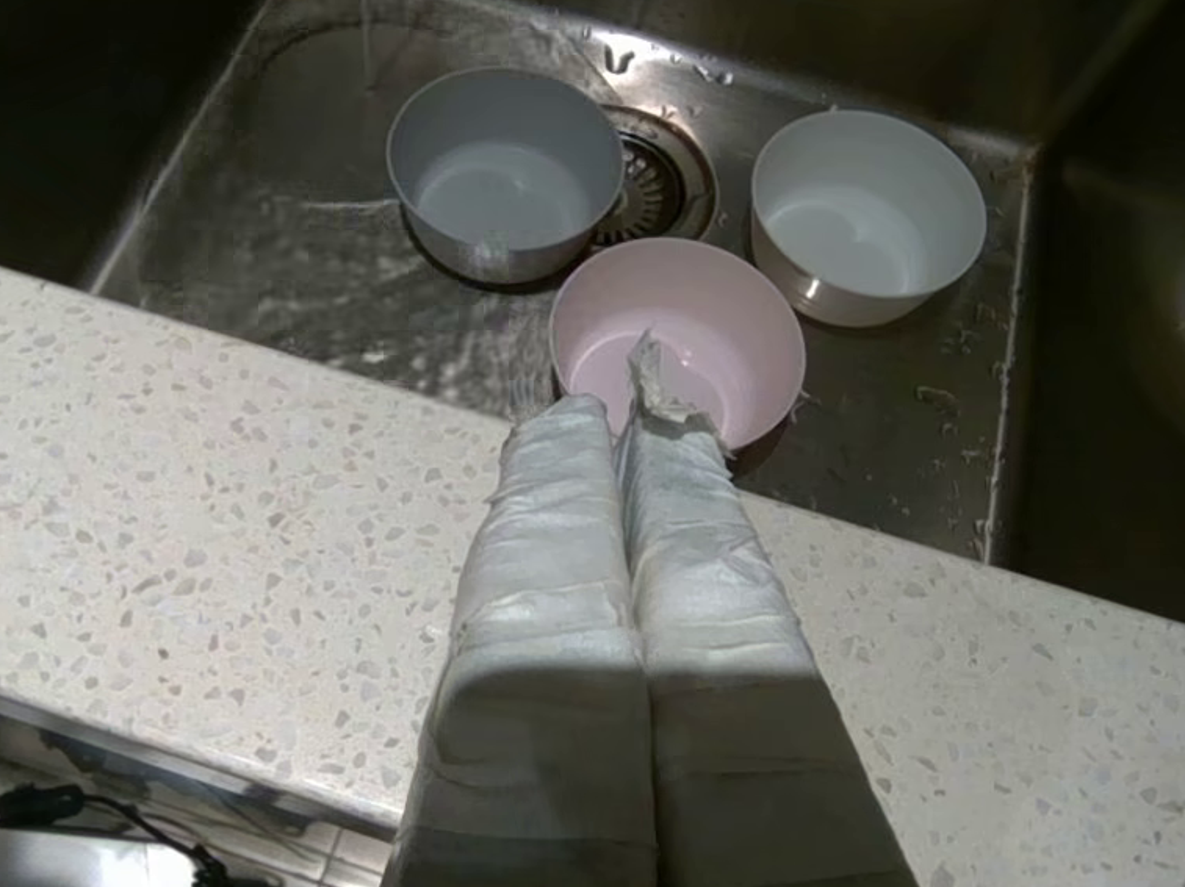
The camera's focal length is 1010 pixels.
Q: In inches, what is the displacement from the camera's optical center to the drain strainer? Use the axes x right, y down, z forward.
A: 3.3, -7.1, 22.9
